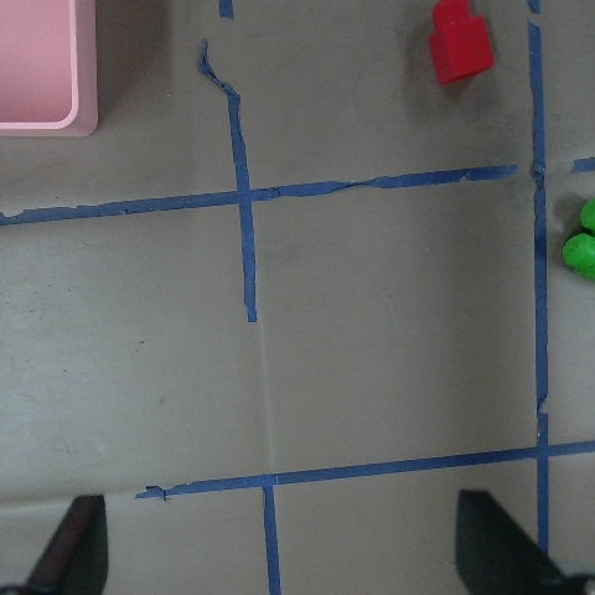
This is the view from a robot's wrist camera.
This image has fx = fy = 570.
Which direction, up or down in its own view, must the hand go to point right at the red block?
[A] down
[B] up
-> [B] up
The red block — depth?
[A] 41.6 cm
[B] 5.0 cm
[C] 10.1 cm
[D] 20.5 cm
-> [A] 41.6 cm
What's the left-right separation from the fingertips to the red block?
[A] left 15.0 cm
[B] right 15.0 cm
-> [B] right 15.0 cm
